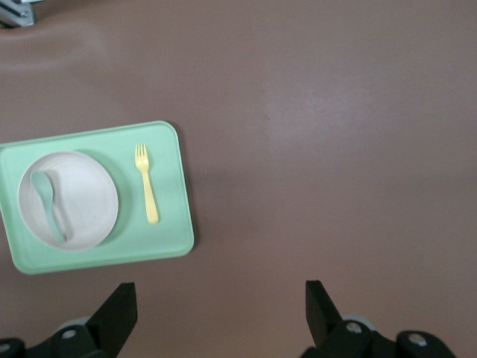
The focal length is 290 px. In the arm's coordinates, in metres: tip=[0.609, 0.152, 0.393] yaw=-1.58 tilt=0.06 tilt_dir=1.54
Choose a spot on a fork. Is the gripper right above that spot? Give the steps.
Fork: pixel (141, 159)
Where the gripper would land: (245, 187)
Offset right in the picture: about -0.200 m
Offset up in the picture: about 0.055 m
Picture right, in the arm's axes = (cos(yaw), sin(yaw)) = (cos(-1.58), sin(-1.58)) = (-0.009, -1.000)
Picture up, in the arm's axes = (-sin(yaw), cos(yaw)) = (1.000, -0.009)
Move = offset right * picture right + offset up * picture up = -0.200 * (-0.009, -1.000) + 0.055 * (1.000, -0.009) = (0.057, 0.200) m
Target = tip + move = (0.609, 0.152) + (0.057, 0.200) = (0.666, 0.352) m
Length of the move = sqrt(0.057^2 + 0.200^2) = 0.208 m
Lined up (within 0.02 m)? 0.208 >= 0.02, so no
